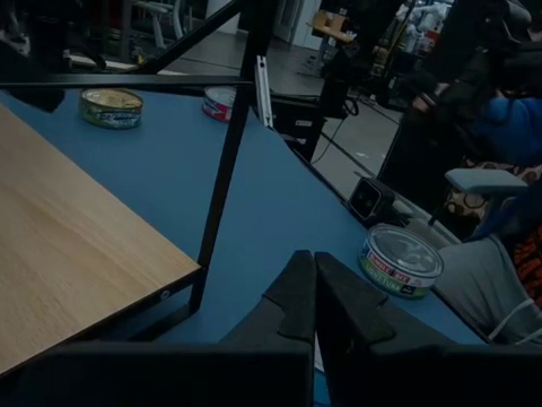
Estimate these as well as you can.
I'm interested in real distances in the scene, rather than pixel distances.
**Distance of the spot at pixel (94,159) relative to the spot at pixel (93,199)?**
16.8 centimeters.

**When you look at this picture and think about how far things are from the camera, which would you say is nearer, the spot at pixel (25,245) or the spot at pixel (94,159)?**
The spot at pixel (25,245).

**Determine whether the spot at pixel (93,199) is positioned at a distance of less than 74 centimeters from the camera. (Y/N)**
Y.

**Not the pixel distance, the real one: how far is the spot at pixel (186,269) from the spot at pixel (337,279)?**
19.4 centimeters.

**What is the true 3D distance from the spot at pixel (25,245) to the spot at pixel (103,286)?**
6.2 centimeters.

